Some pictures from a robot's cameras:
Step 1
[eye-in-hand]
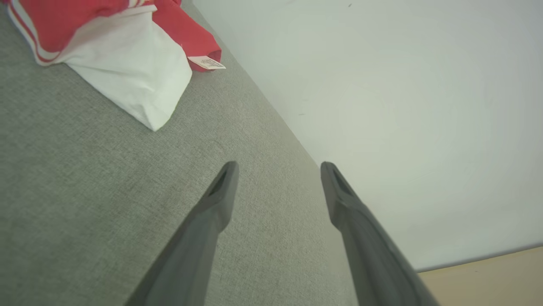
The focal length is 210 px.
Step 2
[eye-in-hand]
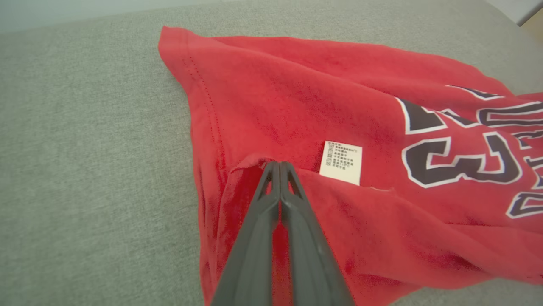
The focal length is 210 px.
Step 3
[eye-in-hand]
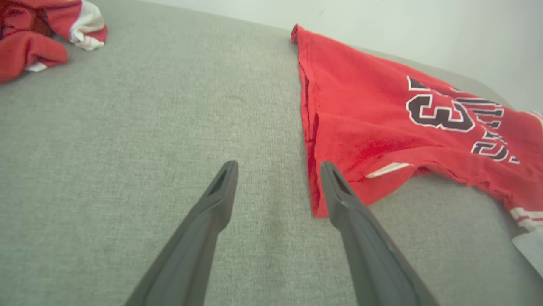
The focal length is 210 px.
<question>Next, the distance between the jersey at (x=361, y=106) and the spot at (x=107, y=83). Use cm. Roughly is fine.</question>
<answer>About 26 cm</answer>
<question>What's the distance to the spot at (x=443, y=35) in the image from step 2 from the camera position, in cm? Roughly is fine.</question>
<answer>About 26 cm</answer>
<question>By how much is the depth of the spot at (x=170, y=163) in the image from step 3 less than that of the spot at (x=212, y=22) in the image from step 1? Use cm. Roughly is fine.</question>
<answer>36 cm</answer>
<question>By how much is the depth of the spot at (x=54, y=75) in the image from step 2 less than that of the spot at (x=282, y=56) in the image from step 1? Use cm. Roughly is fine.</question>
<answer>42 cm</answer>
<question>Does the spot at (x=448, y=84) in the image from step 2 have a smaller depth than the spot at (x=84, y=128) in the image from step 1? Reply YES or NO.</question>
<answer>NO</answer>
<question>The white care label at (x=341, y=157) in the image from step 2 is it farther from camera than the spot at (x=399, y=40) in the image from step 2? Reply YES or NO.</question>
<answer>NO</answer>
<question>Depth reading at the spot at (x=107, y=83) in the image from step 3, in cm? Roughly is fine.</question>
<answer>About 18 cm</answer>
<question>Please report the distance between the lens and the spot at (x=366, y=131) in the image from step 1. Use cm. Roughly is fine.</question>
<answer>About 66 cm</answer>
